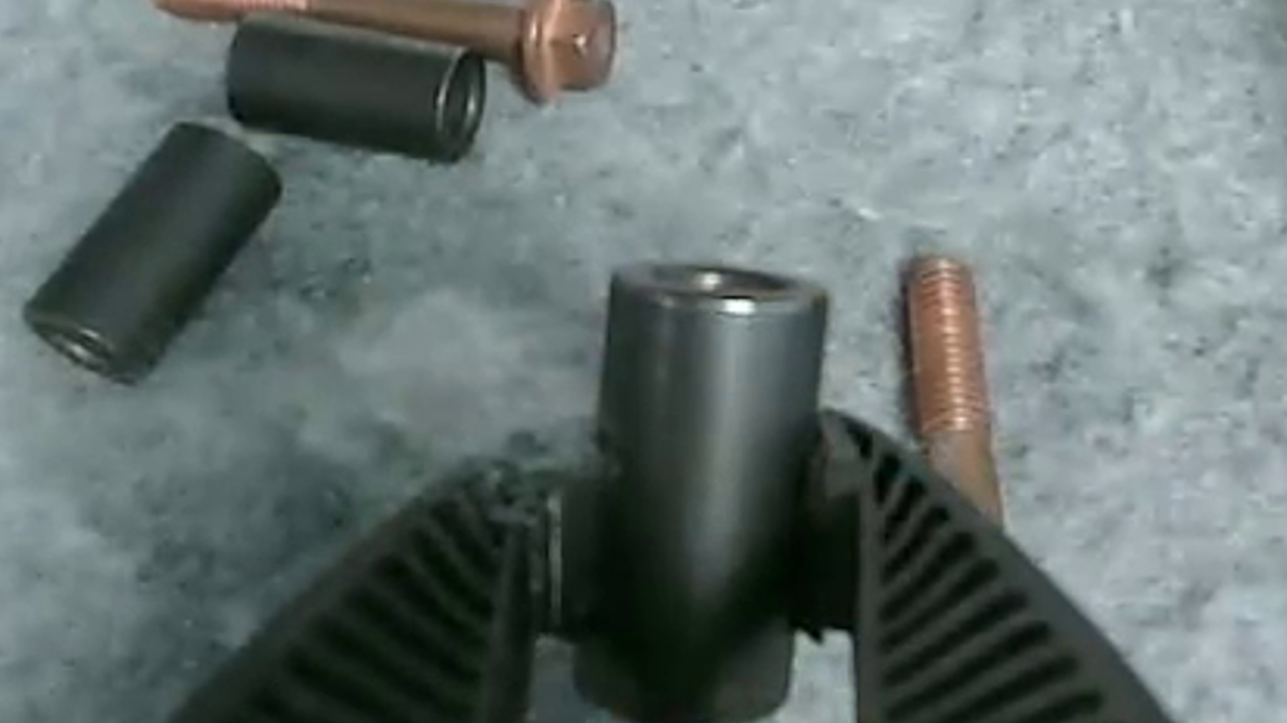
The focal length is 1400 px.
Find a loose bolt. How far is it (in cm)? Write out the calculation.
Position in the image: (952, 375)
Edges: (908, 395), (985, 386)
Apparent size = √((985 − 908)² + (395 − 386)²) = 78 px
Physical size ≈ 1.0 cm
Distance from the camera = focal length × physical size / apparent size = 1400 × 1.0 / 78 = 17.9 cm
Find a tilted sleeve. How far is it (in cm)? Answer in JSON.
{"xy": [154, 247], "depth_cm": 18.9}
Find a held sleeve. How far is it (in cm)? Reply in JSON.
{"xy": [712, 366], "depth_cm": 11.9}
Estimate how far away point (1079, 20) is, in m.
0.227
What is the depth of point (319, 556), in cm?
17.8
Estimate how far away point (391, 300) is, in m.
0.197
